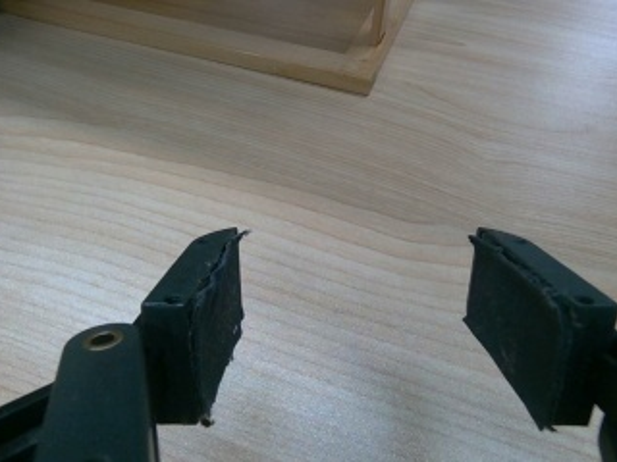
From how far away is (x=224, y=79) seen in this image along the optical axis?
225 millimetres

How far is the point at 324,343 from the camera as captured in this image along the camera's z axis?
135 millimetres

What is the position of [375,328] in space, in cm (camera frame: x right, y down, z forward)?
(2.2, 3.2, 13.8)

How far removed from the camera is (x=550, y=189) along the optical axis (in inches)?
7.08

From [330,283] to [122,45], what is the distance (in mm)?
198

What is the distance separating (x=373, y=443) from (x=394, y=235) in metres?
0.075

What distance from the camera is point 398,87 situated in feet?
0.736

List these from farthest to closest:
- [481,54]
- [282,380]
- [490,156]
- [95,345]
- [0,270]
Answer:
[481,54] > [490,156] > [0,270] > [282,380] > [95,345]

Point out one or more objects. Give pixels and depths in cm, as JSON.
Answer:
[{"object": "rack", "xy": [365, 58], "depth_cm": 22.4}]

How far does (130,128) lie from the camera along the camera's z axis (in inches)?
7.85

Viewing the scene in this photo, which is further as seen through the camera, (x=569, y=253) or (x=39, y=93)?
(x=39, y=93)

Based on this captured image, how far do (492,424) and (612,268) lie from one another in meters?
0.082

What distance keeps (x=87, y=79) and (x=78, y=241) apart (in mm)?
111

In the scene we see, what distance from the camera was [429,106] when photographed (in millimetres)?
214

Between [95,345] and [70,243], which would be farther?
[70,243]

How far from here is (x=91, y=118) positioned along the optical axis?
0.203 metres

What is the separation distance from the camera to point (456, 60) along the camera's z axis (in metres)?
0.243

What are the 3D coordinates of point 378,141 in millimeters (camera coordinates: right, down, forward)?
(33, -42, 197)
